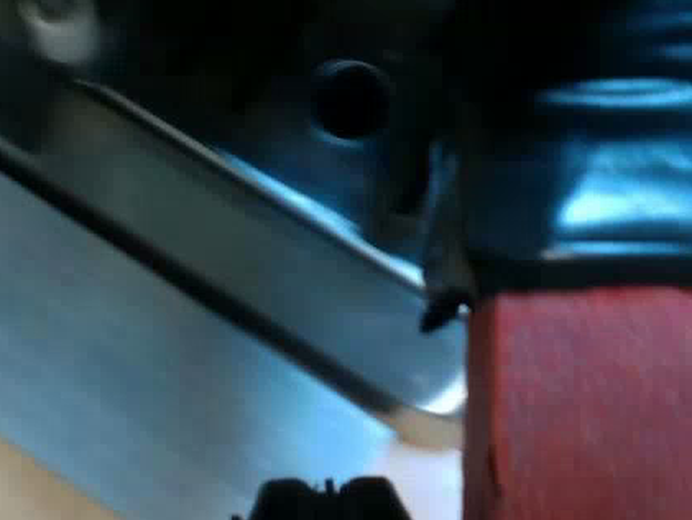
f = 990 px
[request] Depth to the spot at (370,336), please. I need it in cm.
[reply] 22.7 cm
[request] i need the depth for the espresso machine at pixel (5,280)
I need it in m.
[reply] 0.226 m
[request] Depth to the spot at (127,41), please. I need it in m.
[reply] 0.236 m
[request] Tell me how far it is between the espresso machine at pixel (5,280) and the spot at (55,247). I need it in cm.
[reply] 1.3 cm
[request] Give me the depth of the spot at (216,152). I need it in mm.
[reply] 232 mm
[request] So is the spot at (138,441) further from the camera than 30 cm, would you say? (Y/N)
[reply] N
